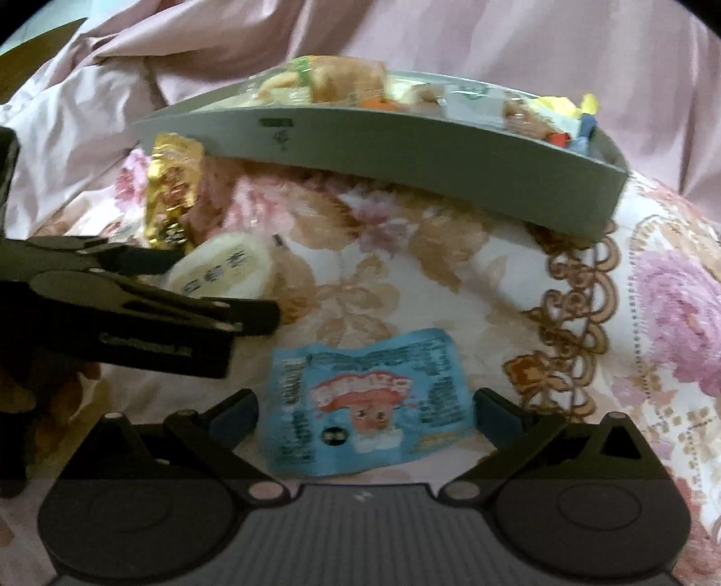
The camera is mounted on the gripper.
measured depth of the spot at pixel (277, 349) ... 6.5 inches.
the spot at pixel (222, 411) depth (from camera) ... 3.8 inches.
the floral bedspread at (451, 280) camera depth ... 6.9 inches.
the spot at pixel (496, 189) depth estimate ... 4.9 inches.
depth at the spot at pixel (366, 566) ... 1.5 inches.
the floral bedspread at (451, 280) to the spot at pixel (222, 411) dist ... 5.1 inches.
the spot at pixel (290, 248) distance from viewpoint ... 8.3 inches.
